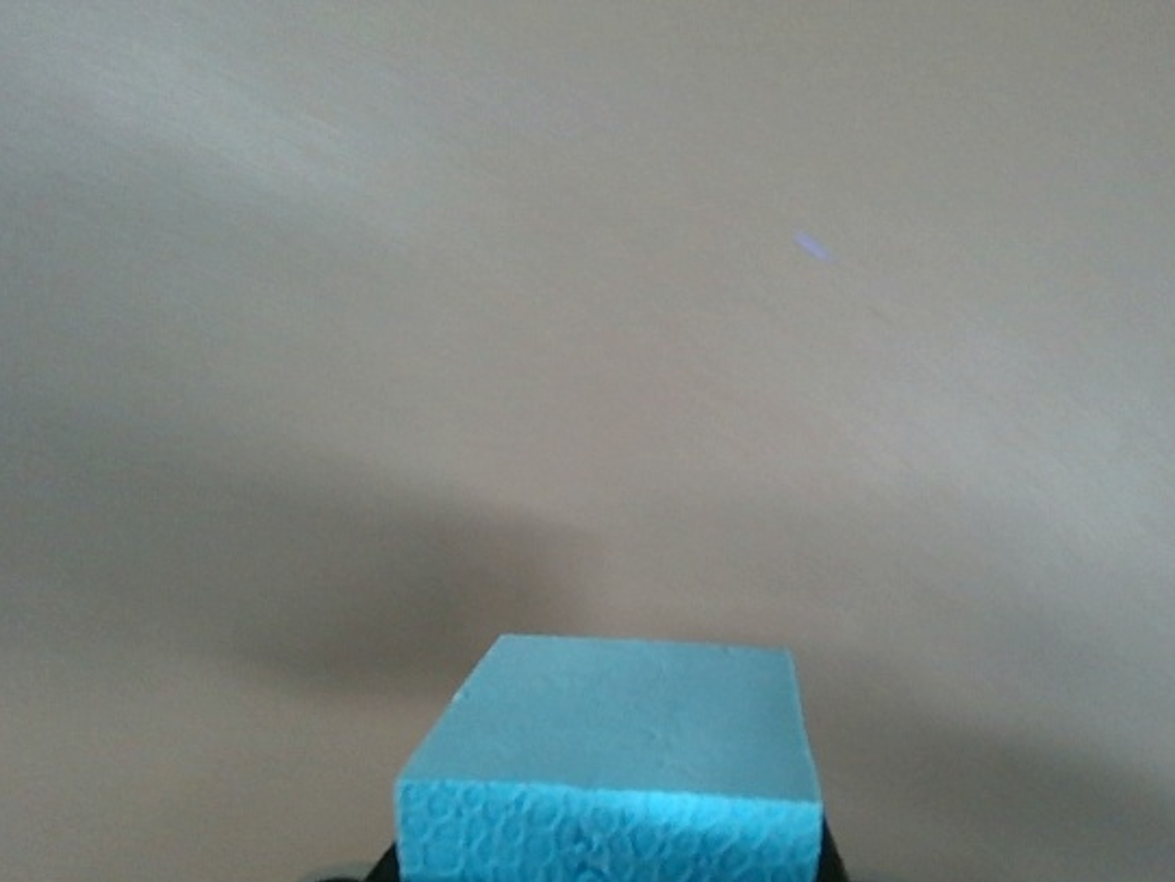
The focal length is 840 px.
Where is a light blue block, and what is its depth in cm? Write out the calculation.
Pixel: (611, 798)
Opposite edges: (398, 839), (819, 839)
Size in the image = 819 - 398 = 421 px
Physical size ≈ 5.8 cm
Depth = focal length · physical size / size in the image = 840 · 5.8 / 421 = 11.6 cm
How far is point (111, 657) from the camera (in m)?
0.256
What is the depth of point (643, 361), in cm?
25.3
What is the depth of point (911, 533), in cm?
27.2
